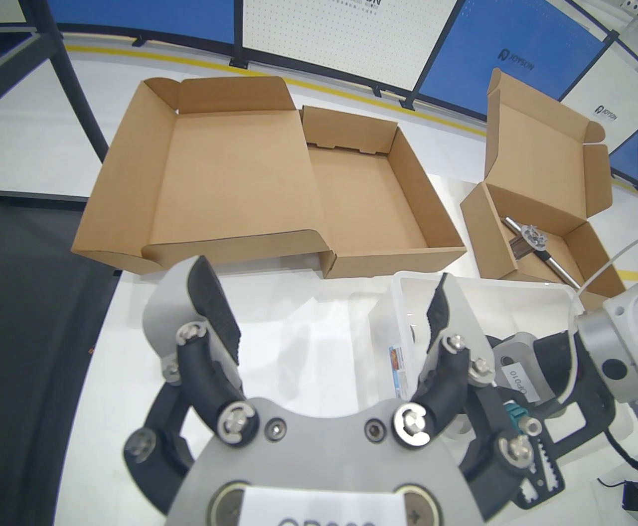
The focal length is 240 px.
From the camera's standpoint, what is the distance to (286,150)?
37.4cm

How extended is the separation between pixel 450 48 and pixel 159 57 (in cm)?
221.3

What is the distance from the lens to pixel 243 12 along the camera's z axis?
1507mm

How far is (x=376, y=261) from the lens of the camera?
1.048 feet

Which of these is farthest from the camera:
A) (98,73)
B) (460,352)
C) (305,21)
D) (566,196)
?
(305,21)

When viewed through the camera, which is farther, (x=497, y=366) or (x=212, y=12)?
(x=212, y=12)

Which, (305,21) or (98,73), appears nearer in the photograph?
(98,73)

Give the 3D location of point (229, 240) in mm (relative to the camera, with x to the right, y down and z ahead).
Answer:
(-94, -24, 239)

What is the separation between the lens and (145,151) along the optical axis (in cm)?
30.6

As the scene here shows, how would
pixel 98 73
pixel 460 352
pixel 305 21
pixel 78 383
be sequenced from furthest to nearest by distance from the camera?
pixel 305 21
pixel 98 73
pixel 78 383
pixel 460 352

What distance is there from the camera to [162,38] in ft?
5.274

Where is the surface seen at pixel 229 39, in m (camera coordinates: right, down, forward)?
(-0.694, -1.652, 1.653)

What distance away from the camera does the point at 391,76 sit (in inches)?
77.90

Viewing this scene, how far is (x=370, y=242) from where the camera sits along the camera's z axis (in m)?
0.400

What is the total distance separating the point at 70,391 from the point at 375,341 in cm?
50.5

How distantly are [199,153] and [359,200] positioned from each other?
0.275 metres

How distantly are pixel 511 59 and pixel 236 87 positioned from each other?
2.676 meters

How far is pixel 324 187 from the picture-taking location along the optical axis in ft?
1.434

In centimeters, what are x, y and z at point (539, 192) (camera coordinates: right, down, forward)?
(45.9, -15.2, 48.0)

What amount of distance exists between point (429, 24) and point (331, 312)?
239.0 cm

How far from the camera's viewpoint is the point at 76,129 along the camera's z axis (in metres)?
1.137

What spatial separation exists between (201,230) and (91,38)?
2553 mm

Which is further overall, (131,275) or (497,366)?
(131,275)
